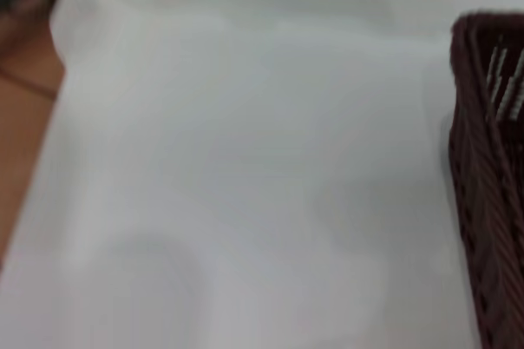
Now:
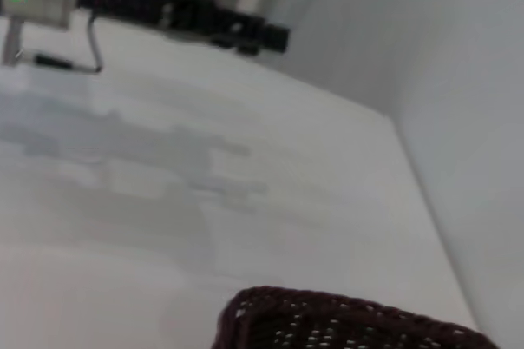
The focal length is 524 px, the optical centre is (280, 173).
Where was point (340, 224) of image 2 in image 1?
[510, 0]
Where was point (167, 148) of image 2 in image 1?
out of view
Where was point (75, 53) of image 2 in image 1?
out of view
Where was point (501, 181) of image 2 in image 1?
out of view
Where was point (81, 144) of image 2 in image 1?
out of view
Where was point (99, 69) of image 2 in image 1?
out of view
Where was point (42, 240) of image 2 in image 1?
[263, 24]
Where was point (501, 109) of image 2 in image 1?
out of view
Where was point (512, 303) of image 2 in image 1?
out of view
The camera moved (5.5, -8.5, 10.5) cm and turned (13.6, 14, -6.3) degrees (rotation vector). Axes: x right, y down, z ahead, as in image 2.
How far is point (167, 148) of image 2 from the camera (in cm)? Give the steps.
In image 1: out of view, so can't triangulate
Depth ~ 57.1 cm
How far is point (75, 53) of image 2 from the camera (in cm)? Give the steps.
In image 1: out of view, so can't triangulate
Depth ~ 61.0 cm
